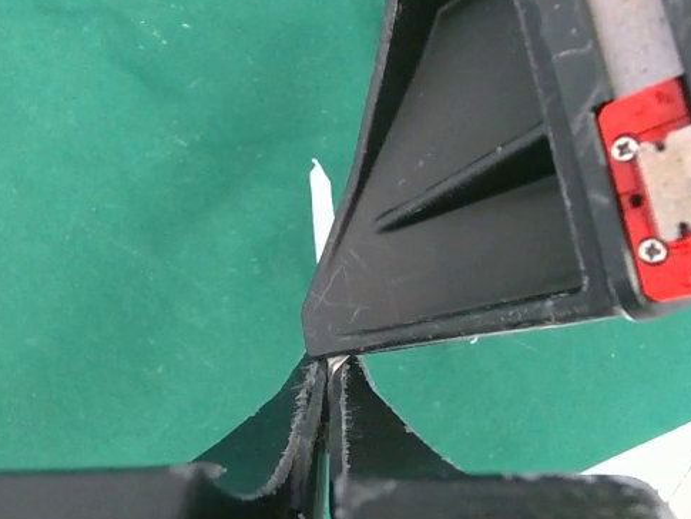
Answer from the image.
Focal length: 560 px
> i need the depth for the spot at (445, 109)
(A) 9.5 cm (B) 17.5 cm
A
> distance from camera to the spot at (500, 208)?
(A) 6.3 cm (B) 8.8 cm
B
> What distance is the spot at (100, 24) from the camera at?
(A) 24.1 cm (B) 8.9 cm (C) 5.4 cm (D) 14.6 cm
A
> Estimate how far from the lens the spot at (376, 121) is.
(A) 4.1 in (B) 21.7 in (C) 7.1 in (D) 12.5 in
A
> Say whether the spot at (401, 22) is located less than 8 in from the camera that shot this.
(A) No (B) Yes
B
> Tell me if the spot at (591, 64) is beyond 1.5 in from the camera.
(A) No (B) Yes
B
